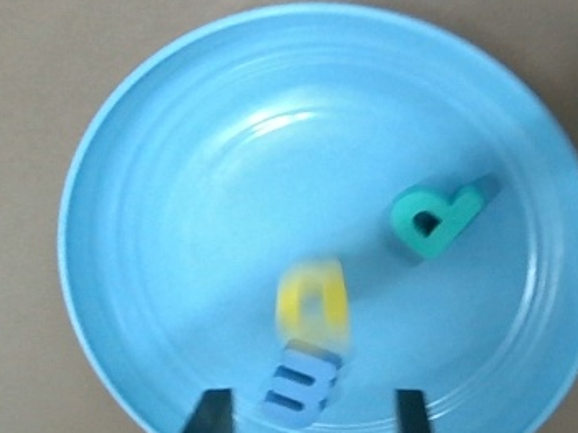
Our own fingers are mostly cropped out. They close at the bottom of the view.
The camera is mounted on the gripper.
The blue plate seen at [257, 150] lies roughly 10.8 cm from the fingertips.
